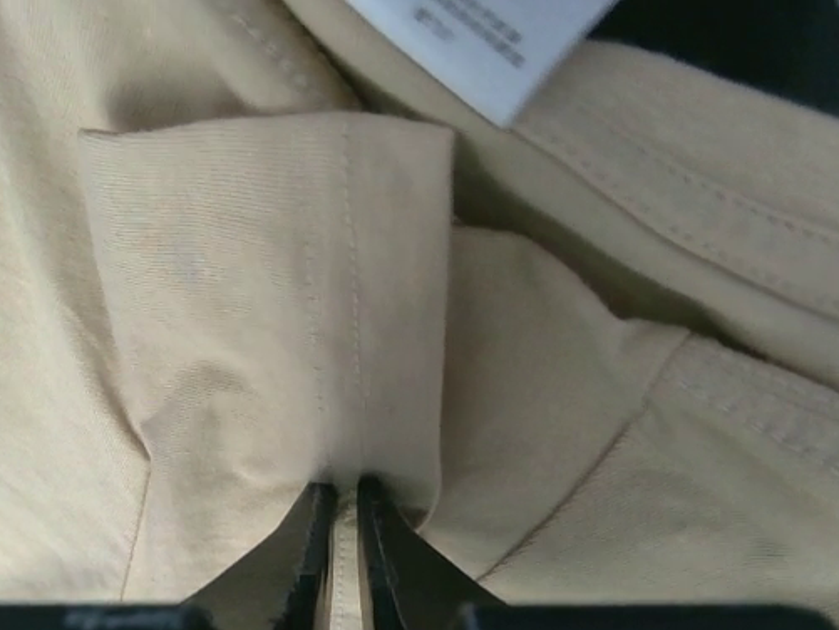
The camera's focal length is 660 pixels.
Prompt: The white neck label at (x=491, y=49) must be brought in line with the gripper. Does it move left or right in the image?
Response: Left

Prompt: Judging by the photo, are the gripper fingertips left of the tan cloth at (x=220, y=295) or right of it?
Response: Right

Prompt: If you start at the tan cloth at (x=220, y=295) and move toward the white neck label at (x=491, y=49) in the picture, do you go down or up?
Response: Up

Prompt: So if the arm pushes the gripper 70 mm forward, do the fingertips end up past the tan cloth at (x=220, y=295) or not?
Response: Yes

Prompt: gripper goes 10 mm forward, fingertips short of the white neck label at (x=491, y=49)?
Response: Yes

